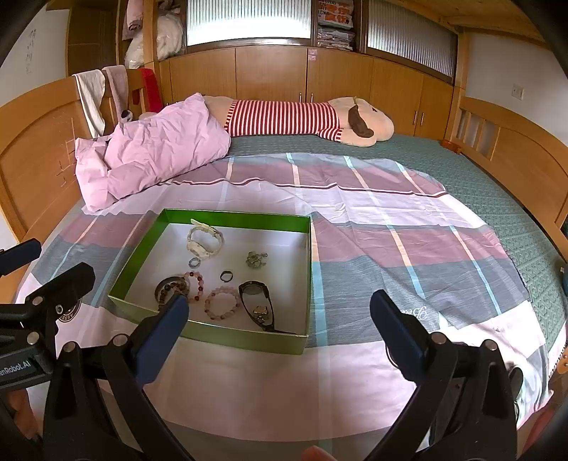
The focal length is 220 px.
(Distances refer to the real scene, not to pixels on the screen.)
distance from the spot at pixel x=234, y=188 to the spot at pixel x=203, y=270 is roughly 27.5 centimetres
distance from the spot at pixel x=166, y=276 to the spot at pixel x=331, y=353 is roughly 29.4 centimetres
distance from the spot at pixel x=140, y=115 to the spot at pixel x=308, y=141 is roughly 81.3 centimetres
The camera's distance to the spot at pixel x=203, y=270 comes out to 36.0 centimetres.
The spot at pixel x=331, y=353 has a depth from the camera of 25.5 centimetres.
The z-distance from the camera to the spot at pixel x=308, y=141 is 89.3 centimetres.
